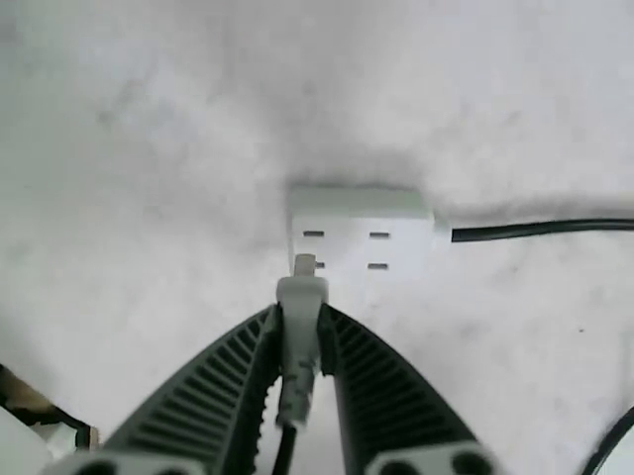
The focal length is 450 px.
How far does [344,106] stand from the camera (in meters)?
0.15

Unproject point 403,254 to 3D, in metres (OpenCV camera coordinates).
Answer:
(0.034, 0.008, 0.158)

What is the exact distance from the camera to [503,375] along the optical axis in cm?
19.2

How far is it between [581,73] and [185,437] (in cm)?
14.0

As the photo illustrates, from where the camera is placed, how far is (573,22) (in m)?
0.12

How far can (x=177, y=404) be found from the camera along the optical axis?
90 millimetres

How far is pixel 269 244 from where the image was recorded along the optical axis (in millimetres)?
176

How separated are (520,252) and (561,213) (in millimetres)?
19

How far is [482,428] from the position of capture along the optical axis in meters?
0.21

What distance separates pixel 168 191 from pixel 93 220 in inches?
1.44

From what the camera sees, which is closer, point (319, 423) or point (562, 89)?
point (562, 89)

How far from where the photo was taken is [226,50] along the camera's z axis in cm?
14.1

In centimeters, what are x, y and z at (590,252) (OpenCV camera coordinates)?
(9.9, 0.7, 15.8)

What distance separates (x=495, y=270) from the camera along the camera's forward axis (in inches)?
6.57

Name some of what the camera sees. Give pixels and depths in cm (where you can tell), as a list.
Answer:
- white outlet block (363, 221): 15.1 cm
- pale two-prong plug (300, 296): 12.6 cm
- black cable (541, 230)

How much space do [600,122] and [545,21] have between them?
0.04 meters

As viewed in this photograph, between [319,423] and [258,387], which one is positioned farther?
[319,423]

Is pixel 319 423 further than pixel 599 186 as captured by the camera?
Yes
